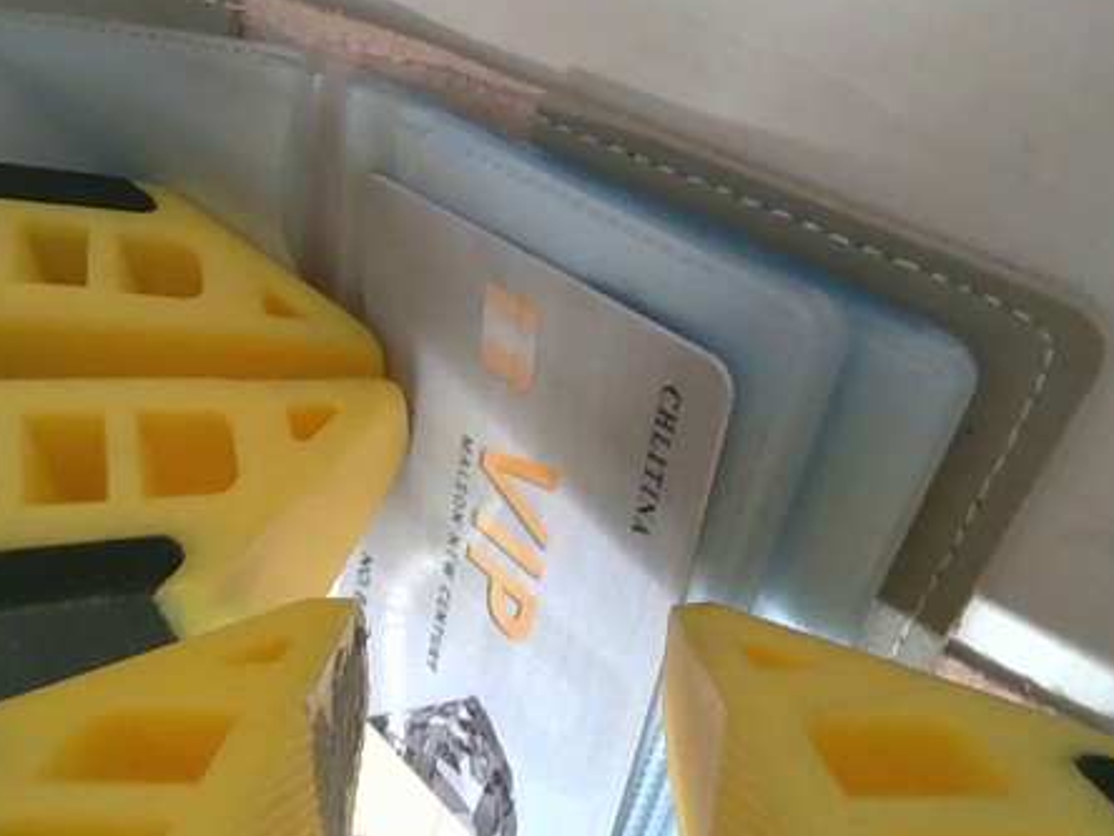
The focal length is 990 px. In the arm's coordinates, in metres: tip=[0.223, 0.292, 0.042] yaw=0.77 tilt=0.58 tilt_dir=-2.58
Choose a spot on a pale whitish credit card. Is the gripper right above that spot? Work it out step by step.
Pale whitish credit card: pixel (520, 568)
Spot straight below the gripper: (614, 542)
Offset right in the picture ~ -0.013 m
Offset up in the picture ~ -0.009 m
Picture right, in the arm's axes = (cos(yaw), sin(yaw)) = (cos(0.77), sin(0.77)) = (0.718, 0.696)
Picture up, in the arm's axes = (-sin(yaw), cos(yaw)) = (-0.696, 0.718)
Move = offset right * picture right + offset up * picture up = -0.013 * (0.718, 0.696) + (-0.009) * (-0.696, 0.718) = (-0.003, -0.016) m
New position = tip + move = (0.223, 0.292) + (-0.003, -0.016) = (0.220, 0.276) m
Distance to move = sqrt((-0.003)**2 + (-0.016)**2) = 0.016 m
Lined up (within 0.02 m)? 0.016 < 0.02, so yes
